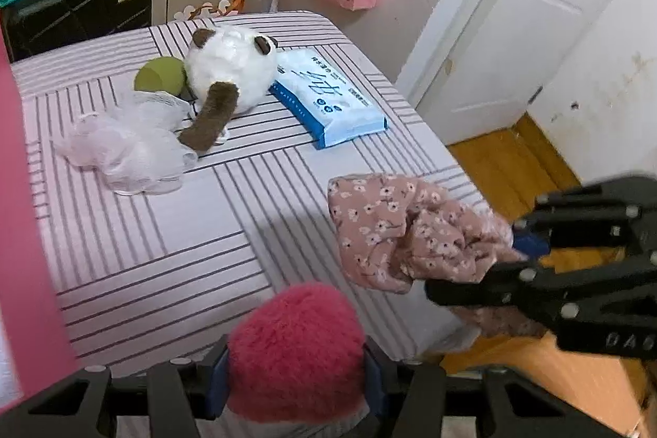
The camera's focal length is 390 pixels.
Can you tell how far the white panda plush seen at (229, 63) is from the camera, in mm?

Relative to the camera, the white panda plush seen at (229, 63) sits at a depth of 250 mm.

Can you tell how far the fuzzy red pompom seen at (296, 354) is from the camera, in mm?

Relative to the camera, the fuzzy red pompom seen at (296, 354) sits at a depth of 127 mm.

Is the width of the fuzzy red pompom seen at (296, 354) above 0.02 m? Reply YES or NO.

YES

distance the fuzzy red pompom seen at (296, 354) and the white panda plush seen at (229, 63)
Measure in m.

The estimated distance from the white panda plush seen at (229, 63) to the fuzzy red pompom seen at (296, 354) is 0.212 m.

